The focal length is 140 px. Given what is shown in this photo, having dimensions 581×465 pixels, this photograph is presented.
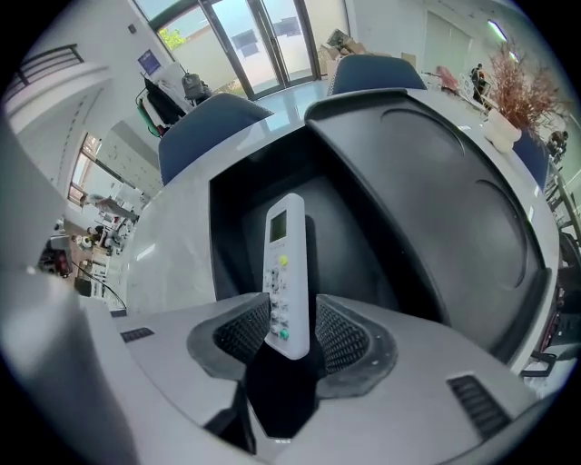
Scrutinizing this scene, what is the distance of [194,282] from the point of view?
0.16 meters

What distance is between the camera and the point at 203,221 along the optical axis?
0.662ft

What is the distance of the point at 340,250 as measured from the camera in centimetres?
12.7

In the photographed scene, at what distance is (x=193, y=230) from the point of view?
20.2 centimetres

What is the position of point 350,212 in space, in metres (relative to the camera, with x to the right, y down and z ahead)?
(0.061, -0.016, 0.135)

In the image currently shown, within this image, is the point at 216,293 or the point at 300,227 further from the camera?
the point at 300,227

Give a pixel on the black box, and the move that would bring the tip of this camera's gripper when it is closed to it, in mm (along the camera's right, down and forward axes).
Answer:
(354, 246), offset (67, -36, 17)

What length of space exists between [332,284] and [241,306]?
0.265ft

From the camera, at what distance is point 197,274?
16.8 centimetres

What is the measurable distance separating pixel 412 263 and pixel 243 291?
134mm

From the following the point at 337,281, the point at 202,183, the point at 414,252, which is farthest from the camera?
the point at 202,183

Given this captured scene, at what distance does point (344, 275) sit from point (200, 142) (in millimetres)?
462

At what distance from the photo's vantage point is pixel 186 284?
0.17m

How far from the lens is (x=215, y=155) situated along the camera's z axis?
0.27 metres

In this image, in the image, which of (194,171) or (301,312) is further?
(194,171)

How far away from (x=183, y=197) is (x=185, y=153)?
0.17m

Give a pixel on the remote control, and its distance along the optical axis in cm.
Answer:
(283, 272), 11.2 cm

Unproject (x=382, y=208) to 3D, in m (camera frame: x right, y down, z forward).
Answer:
(0.055, -0.012, 0.073)

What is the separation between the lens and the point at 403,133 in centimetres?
8.8
